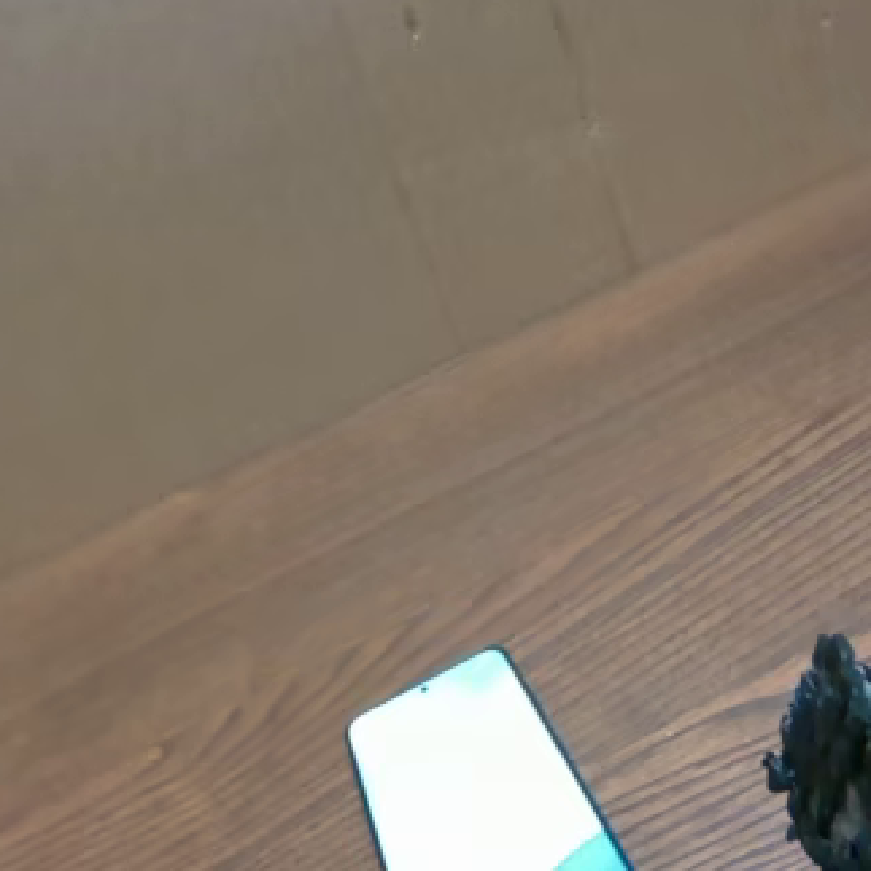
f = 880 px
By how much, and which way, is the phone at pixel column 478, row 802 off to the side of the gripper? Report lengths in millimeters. Roughly 32 millimeters to the right.
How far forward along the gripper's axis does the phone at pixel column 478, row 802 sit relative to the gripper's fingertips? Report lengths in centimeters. Roughly 14.1 centimeters.
